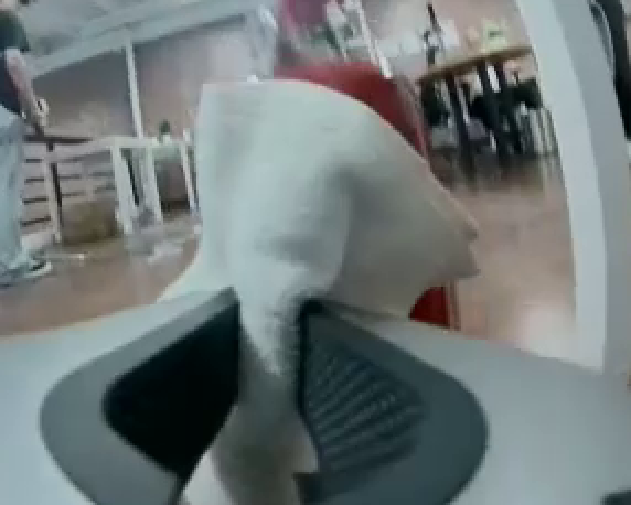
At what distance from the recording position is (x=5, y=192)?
1.241 meters

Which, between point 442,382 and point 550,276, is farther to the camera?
point 550,276

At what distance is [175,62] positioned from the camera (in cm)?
342.0

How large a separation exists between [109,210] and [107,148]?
22.16 inches

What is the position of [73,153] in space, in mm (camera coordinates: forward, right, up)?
(2090, -1833, 631)

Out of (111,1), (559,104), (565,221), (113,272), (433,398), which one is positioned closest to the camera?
(433,398)

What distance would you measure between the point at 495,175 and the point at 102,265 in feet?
7.105

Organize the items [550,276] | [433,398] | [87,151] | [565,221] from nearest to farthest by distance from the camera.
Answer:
1. [433,398]
2. [550,276]
3. [565,221]
4. [87,151]

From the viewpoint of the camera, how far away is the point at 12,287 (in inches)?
49.31

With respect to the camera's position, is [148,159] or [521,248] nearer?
[521,248]

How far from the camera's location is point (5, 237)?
1.314 meters

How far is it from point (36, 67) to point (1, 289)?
4329 millimetres

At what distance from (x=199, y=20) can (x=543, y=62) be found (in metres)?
4.286

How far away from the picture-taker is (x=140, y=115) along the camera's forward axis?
3.598 metres

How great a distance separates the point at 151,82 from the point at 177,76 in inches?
14.91

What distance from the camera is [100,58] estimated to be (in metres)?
3.366

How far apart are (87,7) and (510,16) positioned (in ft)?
18.398

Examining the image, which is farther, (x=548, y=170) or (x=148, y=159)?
(x=148, y=159)

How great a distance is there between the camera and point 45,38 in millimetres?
3211

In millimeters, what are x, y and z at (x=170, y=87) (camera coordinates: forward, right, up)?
(3513, -1796, 1950)

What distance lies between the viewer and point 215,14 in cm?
324.4

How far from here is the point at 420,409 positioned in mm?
92

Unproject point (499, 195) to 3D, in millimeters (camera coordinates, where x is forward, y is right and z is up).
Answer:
(1380, 798, 203)
